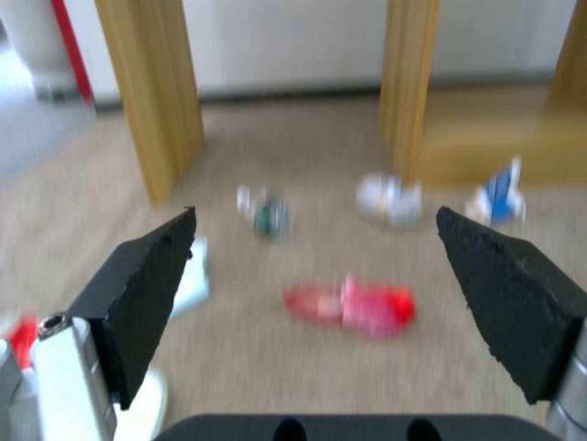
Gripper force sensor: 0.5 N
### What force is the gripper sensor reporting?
0.5 N

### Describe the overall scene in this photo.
A gripper with two dark fingers reaches over a beige floor where several small, blurry items are scattered. Wooden furniture legs stand in the background in front of a pale wall. The whole scene beyond the gripper is out of focus.

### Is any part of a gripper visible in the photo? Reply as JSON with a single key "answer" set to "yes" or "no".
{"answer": "yes"}

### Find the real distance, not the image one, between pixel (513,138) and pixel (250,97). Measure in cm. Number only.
95.5

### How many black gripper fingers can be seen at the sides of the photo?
Two fingers

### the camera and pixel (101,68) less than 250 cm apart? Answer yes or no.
Yes.

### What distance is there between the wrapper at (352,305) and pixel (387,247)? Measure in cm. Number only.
17.2

